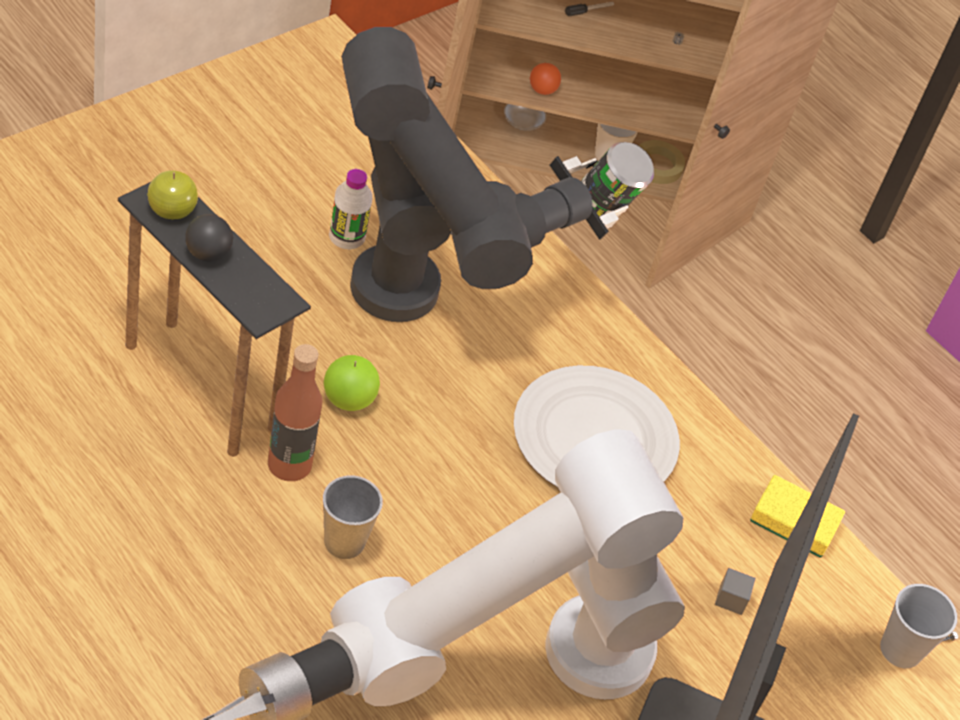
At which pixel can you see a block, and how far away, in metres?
(735, 591), 2.429 metres

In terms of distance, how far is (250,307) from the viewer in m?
2.290

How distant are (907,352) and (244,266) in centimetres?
197.9

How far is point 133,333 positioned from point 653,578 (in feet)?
2.669

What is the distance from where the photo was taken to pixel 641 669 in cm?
233.3

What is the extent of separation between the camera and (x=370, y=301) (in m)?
2.656

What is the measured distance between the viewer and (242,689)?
2166 millimetres

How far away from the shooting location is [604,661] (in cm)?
232.0

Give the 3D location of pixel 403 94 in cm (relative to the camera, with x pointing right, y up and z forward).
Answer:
(-9.6, 33.4, 234.3)

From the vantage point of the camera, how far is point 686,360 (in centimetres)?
379.0

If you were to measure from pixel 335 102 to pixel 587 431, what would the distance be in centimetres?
72.3

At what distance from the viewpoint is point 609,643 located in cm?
222.9

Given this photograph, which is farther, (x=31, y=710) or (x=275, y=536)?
(x=275, y=536)

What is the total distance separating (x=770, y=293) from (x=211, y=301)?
1644 mm

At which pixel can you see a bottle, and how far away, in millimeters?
[351,211], 2693 millimeters

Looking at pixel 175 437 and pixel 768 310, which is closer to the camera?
pixel 175 437

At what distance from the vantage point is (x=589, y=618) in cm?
228.2

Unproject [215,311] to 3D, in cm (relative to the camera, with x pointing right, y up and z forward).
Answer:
(-37.4, 6.9, 263.6)

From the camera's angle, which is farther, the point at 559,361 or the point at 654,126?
the point at 654,126
